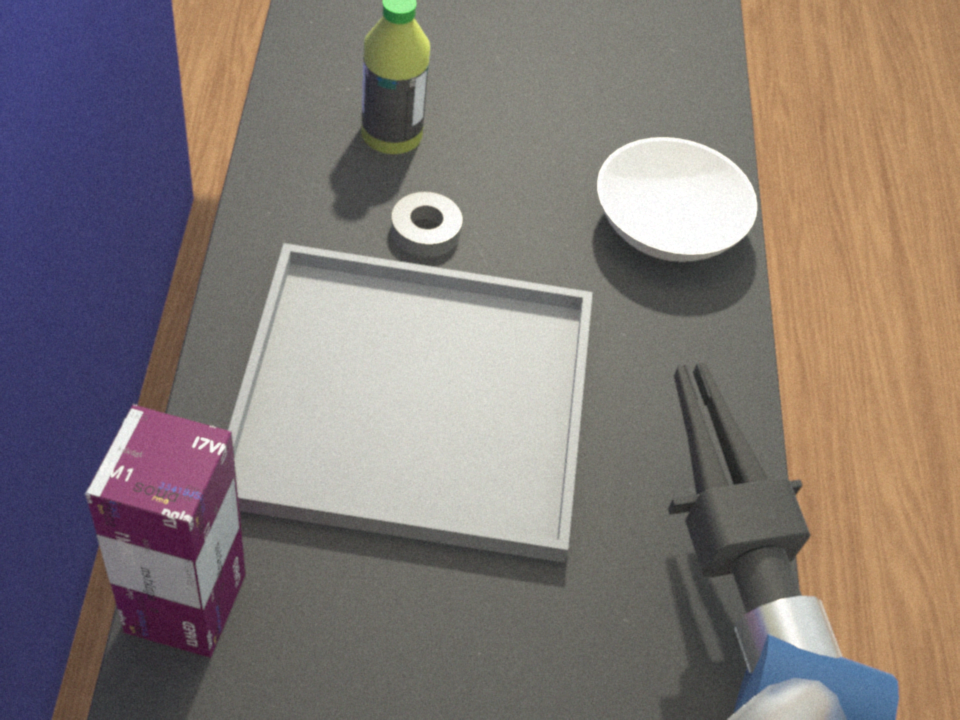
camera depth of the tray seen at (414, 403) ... 1.11 metres
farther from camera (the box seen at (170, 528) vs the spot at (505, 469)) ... the spot at (505, 469)
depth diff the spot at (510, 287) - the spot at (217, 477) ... 0.34 metres
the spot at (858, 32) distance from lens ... 2.74 metres
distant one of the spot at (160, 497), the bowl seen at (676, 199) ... the bowl seen at (676, 199)
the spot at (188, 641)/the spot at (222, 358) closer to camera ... the spot at (188, 641)
